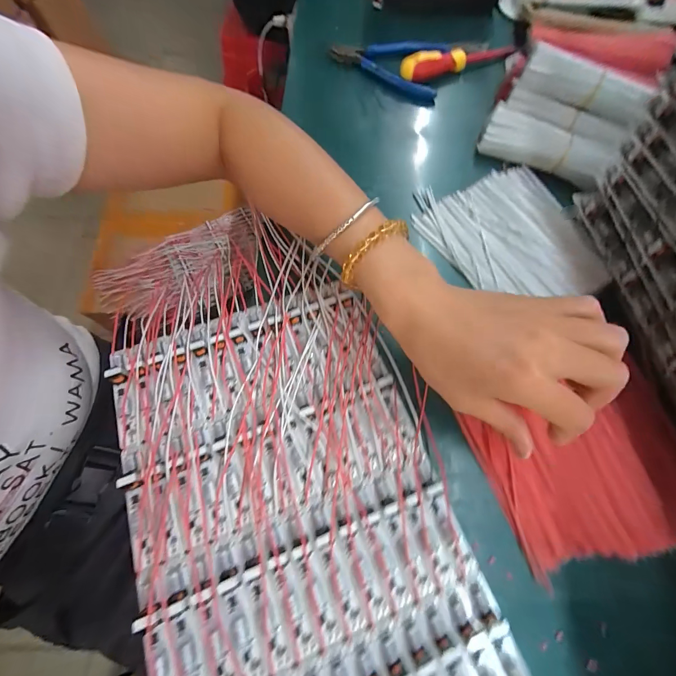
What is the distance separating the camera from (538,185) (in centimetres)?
32.0

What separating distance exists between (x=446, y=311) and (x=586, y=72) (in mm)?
309

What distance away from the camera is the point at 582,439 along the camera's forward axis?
0.712 feet

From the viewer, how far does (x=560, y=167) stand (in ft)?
1.047

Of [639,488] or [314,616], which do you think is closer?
[314,616]

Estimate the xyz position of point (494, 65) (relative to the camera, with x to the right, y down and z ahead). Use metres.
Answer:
(0.189, -0.329, 0.389)

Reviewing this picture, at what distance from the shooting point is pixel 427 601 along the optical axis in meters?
0.194

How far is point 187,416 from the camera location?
0.233 m

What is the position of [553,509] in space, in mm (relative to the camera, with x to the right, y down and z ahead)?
(139, 110, 207)

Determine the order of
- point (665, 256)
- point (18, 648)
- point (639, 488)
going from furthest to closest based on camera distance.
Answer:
1. point (18, 648)
2. point (665, 256)
3. point (639, 488)

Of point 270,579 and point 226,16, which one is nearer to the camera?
point 270,579

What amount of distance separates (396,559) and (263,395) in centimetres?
13.8

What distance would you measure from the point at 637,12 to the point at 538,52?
21.5cm

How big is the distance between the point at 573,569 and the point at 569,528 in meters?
0.029

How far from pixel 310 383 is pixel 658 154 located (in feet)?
0.981

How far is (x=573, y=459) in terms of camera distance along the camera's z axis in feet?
0.704

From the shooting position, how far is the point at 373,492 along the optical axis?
0.707 ft

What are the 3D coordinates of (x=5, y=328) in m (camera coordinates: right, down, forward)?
(-0.188, -0.006, 0.182)

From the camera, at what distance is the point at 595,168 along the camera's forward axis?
1.009 feet

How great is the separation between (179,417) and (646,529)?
0.317 metres

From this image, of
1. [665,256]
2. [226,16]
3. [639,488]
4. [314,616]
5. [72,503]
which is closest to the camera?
[314,616]

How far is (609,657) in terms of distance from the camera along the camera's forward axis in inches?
7.44

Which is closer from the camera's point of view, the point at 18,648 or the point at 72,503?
the point at 72,503
